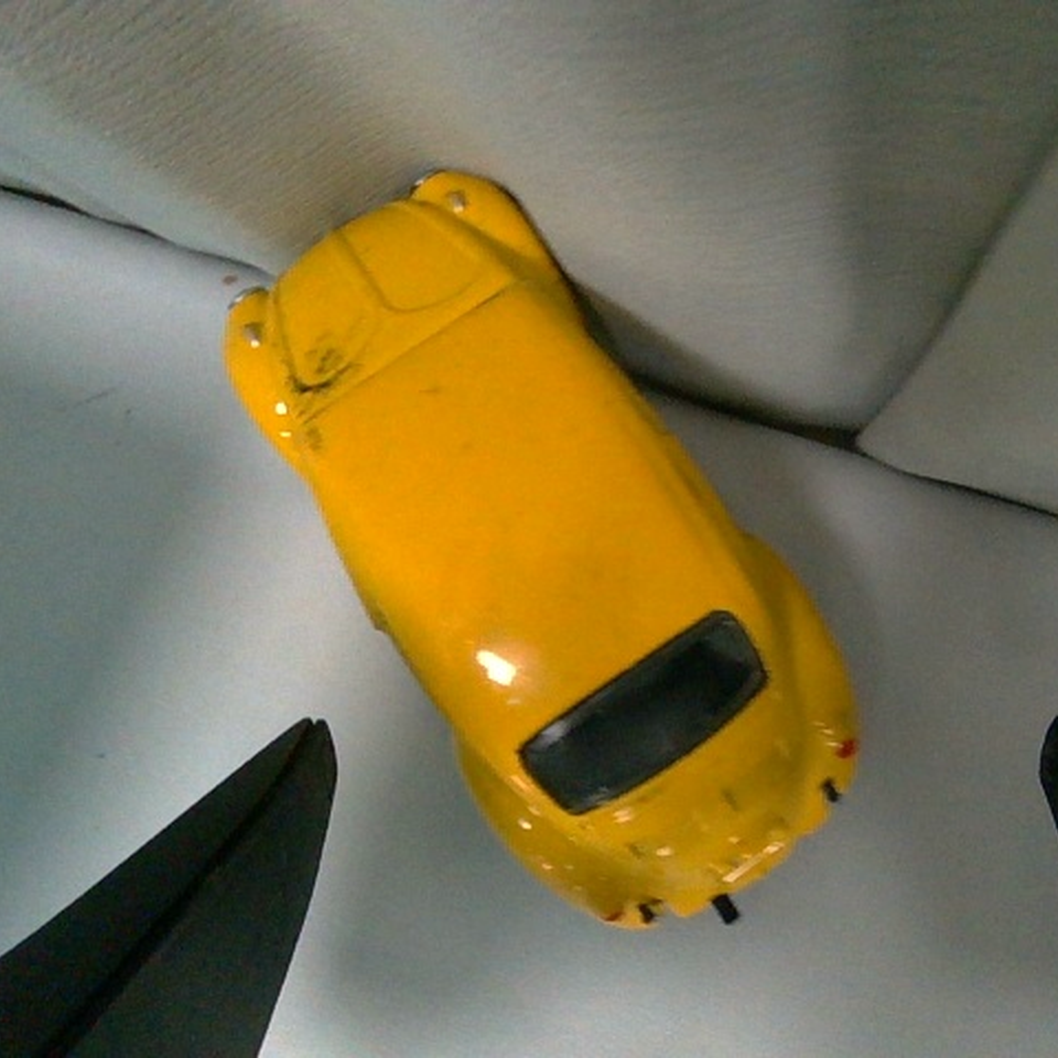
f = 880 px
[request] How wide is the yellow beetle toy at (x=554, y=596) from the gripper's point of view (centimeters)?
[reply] 3.8 cm or so.
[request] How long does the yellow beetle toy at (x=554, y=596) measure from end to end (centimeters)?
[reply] That's around 9.1 cm.
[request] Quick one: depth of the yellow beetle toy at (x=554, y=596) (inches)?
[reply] The camera is 3.5 in from the yellow beetle toy at (x=554, y=596).
